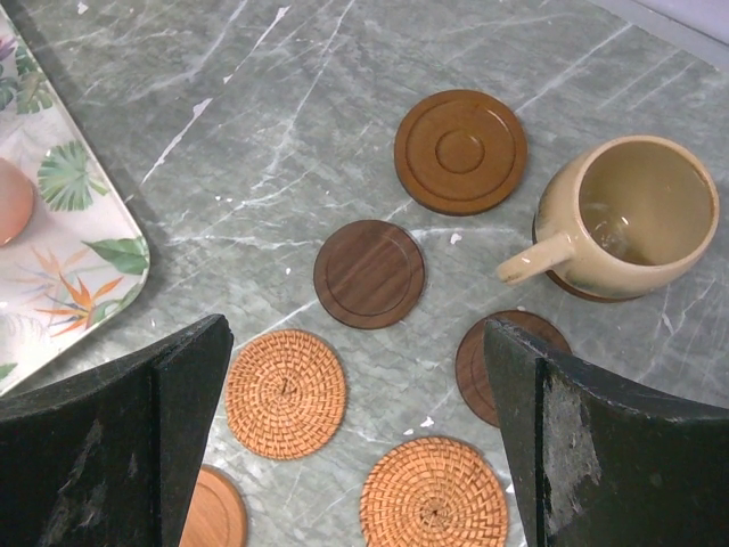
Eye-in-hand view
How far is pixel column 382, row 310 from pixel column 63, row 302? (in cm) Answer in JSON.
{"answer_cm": 28}
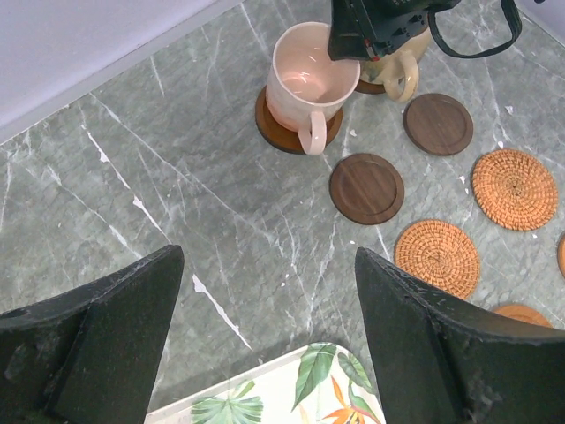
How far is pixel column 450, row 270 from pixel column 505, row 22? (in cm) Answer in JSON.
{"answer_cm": 39}
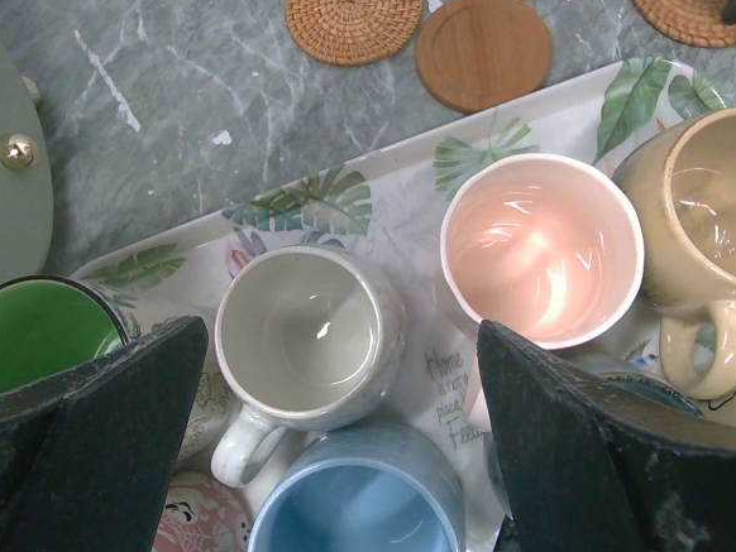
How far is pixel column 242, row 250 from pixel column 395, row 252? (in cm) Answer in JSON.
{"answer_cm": 10}
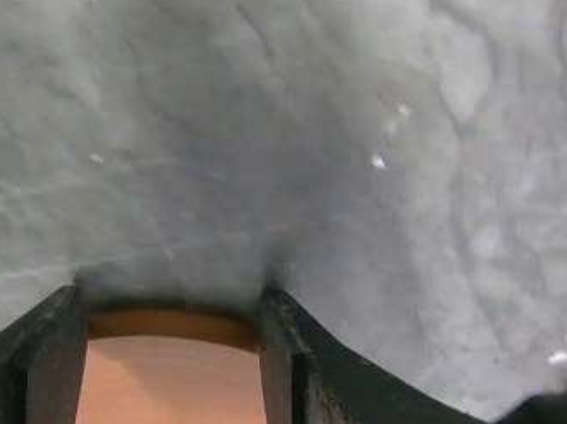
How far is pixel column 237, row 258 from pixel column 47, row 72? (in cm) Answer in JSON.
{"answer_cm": 5}
